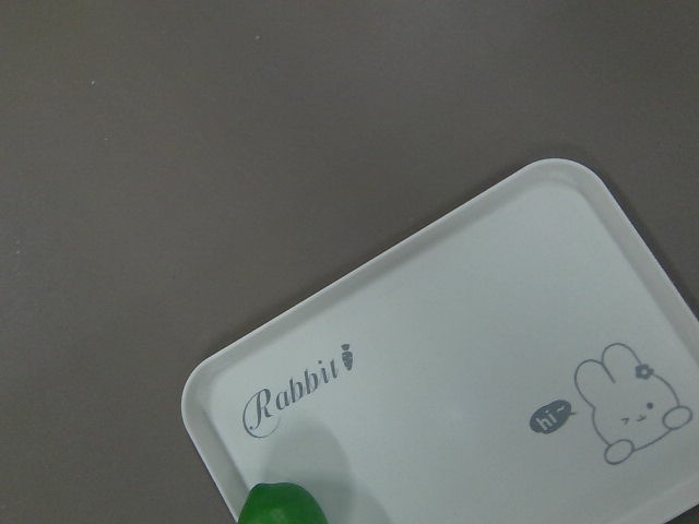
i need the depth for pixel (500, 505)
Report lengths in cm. about 31 centimetres
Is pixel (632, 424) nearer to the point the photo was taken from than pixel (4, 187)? yes
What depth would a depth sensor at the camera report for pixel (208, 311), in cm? about 34 centimetres
